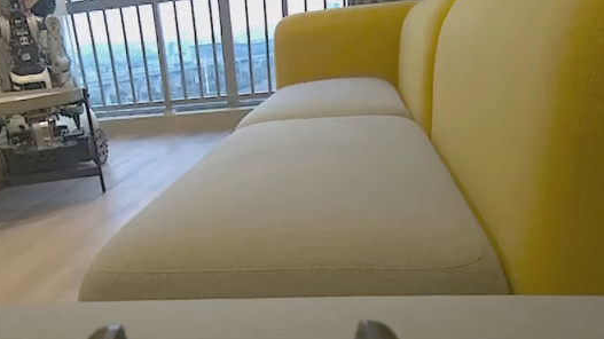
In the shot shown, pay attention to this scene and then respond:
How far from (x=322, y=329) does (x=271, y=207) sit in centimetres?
41.6

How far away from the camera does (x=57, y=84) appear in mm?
2656

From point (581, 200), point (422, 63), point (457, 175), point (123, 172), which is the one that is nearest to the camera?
point (581, 200)

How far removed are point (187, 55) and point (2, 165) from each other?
1387 mm

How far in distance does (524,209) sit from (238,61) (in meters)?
3.031

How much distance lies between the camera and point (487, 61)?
892mm

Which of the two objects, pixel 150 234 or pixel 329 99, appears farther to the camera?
pixel 329 99

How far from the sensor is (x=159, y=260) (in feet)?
2.397

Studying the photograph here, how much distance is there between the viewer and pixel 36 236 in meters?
1.821

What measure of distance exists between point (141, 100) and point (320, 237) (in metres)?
3.153

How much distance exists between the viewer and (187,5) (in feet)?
11.470

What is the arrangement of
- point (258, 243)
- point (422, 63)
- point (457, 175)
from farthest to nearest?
point (422, 63)
point (457, 175)
point (258, 243)

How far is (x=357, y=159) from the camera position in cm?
109.2

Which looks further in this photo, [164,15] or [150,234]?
[164,15]

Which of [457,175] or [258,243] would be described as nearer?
[258,243]

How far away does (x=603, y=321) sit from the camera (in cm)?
44.6

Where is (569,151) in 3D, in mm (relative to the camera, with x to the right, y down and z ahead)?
(251, -15, 580)

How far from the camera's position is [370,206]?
2.687 ft

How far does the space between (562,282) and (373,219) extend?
239 millimetres

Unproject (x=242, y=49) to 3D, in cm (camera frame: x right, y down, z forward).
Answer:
(-36.1, -71.1, 351.8)

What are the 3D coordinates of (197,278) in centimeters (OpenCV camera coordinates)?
(-13.2, 14.0, 71.1)

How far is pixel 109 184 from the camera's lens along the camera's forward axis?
238.9cm

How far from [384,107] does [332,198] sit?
845 millimetres
